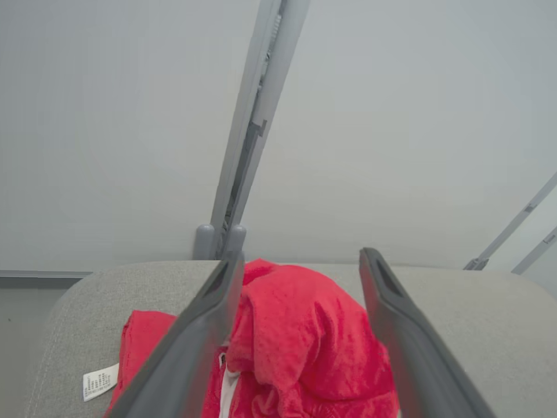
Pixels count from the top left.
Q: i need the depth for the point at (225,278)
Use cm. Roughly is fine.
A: 9
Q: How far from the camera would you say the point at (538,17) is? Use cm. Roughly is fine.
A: 49
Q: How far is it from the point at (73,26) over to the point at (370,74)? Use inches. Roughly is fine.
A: 17
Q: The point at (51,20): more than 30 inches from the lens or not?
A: No
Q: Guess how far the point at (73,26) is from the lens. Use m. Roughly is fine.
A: 0.39
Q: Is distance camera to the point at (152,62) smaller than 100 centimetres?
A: Yes
